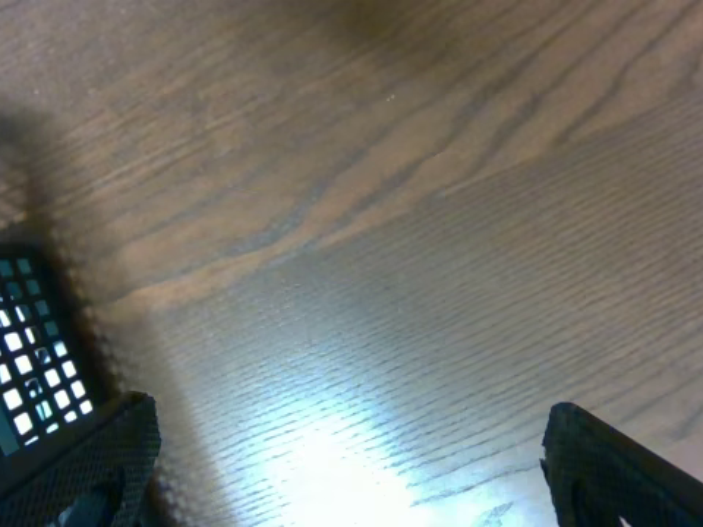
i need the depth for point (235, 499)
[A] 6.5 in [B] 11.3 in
[B]
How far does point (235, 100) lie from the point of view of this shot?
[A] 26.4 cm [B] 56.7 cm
[A]
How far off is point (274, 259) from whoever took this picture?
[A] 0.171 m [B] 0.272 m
[B]
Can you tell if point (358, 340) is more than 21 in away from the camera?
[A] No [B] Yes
[A]
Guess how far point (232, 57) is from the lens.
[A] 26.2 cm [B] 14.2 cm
[A]
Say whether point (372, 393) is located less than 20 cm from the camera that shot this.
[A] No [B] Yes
[A]
